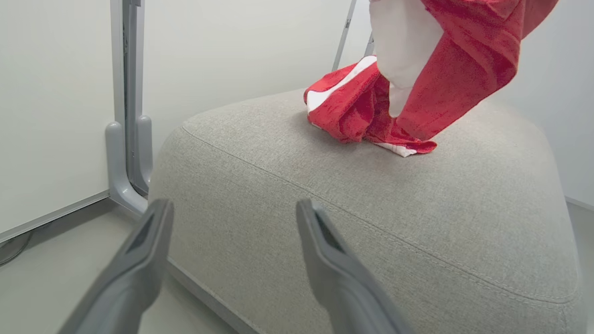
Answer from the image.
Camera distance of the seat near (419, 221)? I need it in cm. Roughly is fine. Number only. 34
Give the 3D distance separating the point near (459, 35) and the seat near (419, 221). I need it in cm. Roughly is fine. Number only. 17
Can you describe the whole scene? A red and white piece of fabric hangs down onto a large, light grey upholstered seat. Two grey gripper fingers reach in from the bottom of the view. Behind the seat are pale panels with grey metal supports, and the floor is light grey.
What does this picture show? It shows a red and white cloth draping onto a grey cushioned seat, viewed from just behind a pair of gripper fingers.
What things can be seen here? A red and white cloth, a grey upholstered seat, two gripper fingers, pale panels, grey metal supports and the floor.
